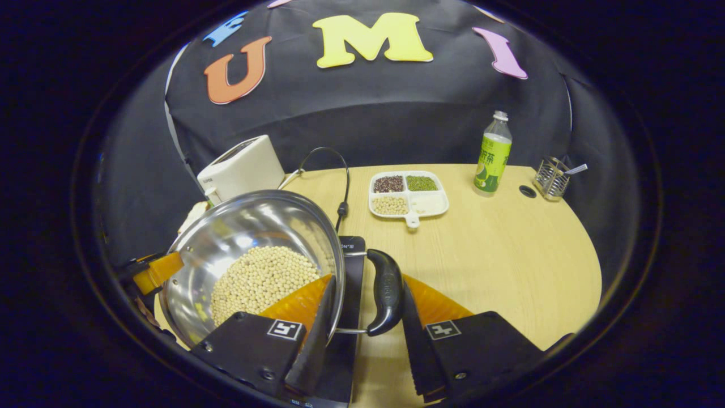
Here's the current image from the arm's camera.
What's the range from the camera to the black induction cooktop at (x=352, y=266)? [cm] Round it.

21

Depth-wise, the spot at pixel (x=474, y=207) or the spot at pixel (x=290, y=141): which comes first?

spot at pixel (x=474, y=207)

How distant is the spot at pixel (x=290, y=141) from the black induction cooktop at (x=352, y=266)? [cm] Round it.

56

What's the camera's distance to the spot at pixel (x=294, y=285)? [cm] Round it.

18

depth of the spot at pixel (x=250, y=317)
[cm] Round it.

7

Which is closer: the spot at pixel (x=469, y=202), the spot at pixel (x=255, y=253)?

spot at pixel (x=255, y=253)

